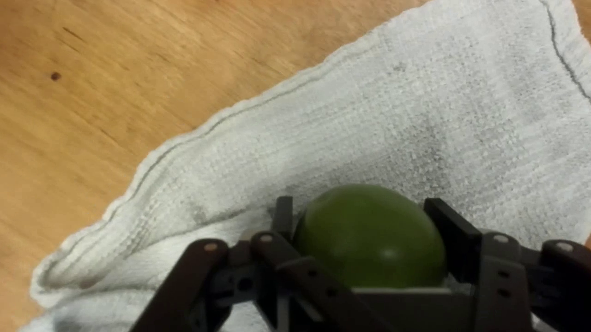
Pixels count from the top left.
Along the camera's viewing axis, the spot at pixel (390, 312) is 8.8 centimeters out.
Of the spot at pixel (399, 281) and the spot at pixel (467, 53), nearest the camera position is the spot at pixel (399, 281).
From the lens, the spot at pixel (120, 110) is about 18.0 centimeters away.
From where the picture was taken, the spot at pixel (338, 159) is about 17.7 centimeters away.
